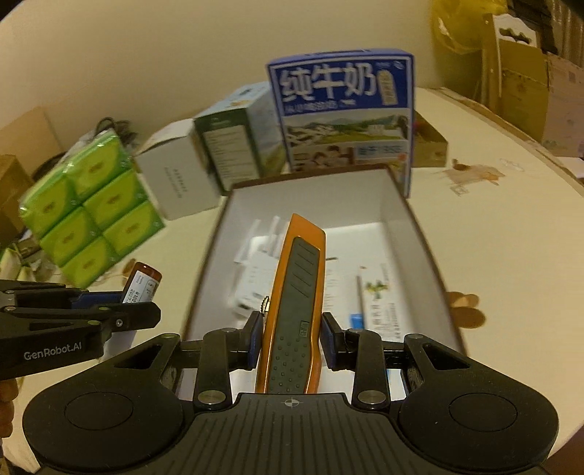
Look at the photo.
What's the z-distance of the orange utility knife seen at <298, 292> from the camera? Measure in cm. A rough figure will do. 14
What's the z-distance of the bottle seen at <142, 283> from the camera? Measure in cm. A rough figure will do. 17
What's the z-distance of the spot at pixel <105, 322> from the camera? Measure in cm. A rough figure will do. 13
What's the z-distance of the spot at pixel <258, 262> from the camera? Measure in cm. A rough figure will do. 37
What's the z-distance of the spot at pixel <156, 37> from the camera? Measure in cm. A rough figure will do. 78
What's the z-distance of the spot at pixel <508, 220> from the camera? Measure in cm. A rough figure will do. 40
